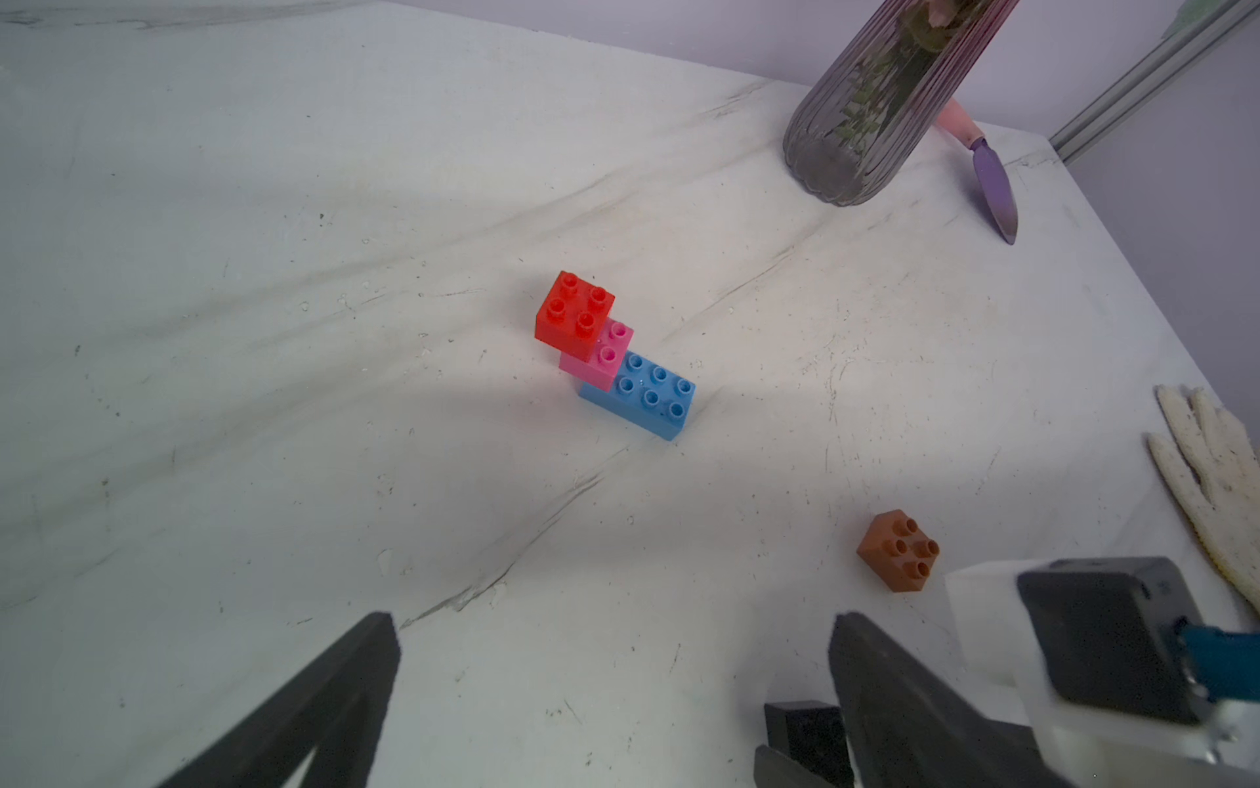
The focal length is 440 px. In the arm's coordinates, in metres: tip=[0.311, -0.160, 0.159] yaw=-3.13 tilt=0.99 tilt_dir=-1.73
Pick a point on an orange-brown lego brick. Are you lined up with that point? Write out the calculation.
Orange-brown lego brick: pixel (899, 551)
Spot straight below the gripper: (548, 642)
Gap right in the picture ≈ 0.201 m
Gap up in the picture ≈ 0.043 m
Picture right, in the arm's axes = (cos(yaw), sin(yaw)) = (cos(-3.13), sin(-3.13)) = (-1.000, -0.012)
Picture up, in the arm's axes = (-sin(yaw), cos(yaw)) = (0.012, -1.000)
Move = gap right * picture right + gap up * picture up = 0.201 * (-1.000, -0.012) + 0.043 * (0.012, -1.000) = (-0.200, -0.045) m
Target = tip + move = (0.311, -0.160) + (-0.200, -0.045) = (0.111, -0.205) m
Distance to move = sqrt((-0.200)^2 + (-0.045)^2) = 0.205 m
Lined up (within 0.02 m)? 0.205 >= 0.02, so no
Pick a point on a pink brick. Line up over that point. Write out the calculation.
Pink brick: pixel (597, 370)
Spot straight below the gripper: (548, 642)
Gap right in the picture ≈ 0.013 m
Gap up in the picture ≈ 0.120 m
Picture right, in the arm's axes = (cos(yaw), sin(yaw)) = (cos(-3.13), sin(-3.13)) = (-1.000, -0.012)
Picture up, in the arm's axes = (-sin(yaw), cos(yaw)) = (0.012, -1.000)
Move = gap right * picture right + gap up * picture up = 0.013 * (-1.000, -0.012) + 0.120 * (0.012, -1.000) = (-0.012, -0.120) m
Target = tip + move = (0.311, -0.160) + (-0.012, -0.120) = (0.299, -0.280) m
Distance to move = sqrt((-0.012)^2 + (-0.120)^2) = 0.121 m
Lined up before the move (within 0.02 m)? 0.121 >= 0.02, so no
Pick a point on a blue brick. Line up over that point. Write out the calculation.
Blue brick: pixel (650, 398)
Spot straight below the gripper: (548, 642)
Gap right in the picture ≈ 0.048 m
Gap up in the picture ≈ 0.116 m
Picture right, in the arm's axes = (cos(yaw), sin(yaw)) = (cos(-3.13), sin(-3.13)) = (-1.000, -0.012)
Picture up, in the arm's axes = (-sin(yaw), cos(yaw)) = (0.012, -1.000)
Move = gap right * picture right + gap up * picture up = 0.048 * (-1.000, -0.012) + 0.116 * (0.012, -1.000) = (-0.047, -0.117) m
Target = tip + move = (0.311, -0.160) + (-0.047, -0.117) = (0.264, -0.277) m
Distance to move = sqrt((-0.047)^2 + (-0.117)^2) = 0.126 m
Lined up before the move (within 0.02 m)? 0.126 >= 0.02, so no
